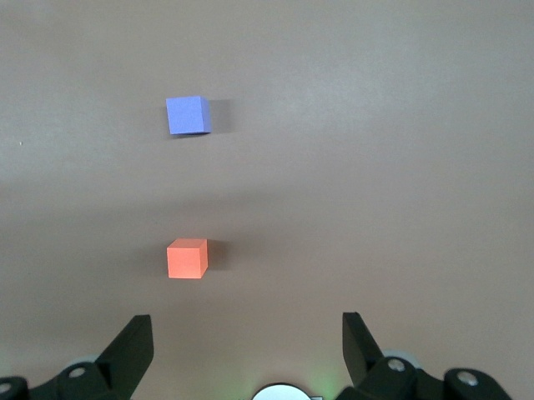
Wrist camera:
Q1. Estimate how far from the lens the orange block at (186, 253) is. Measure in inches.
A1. Roughly 23.6 in from the viewpoint.

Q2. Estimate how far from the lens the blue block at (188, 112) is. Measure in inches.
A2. Roughly 21.8 in from the viewpoint.

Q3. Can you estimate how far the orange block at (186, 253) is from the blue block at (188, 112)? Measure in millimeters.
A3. Straight line: 254 mm.

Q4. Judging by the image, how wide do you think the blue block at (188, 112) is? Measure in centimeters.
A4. 7.1 cm or so.

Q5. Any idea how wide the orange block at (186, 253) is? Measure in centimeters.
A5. Close to 7.3 cm.

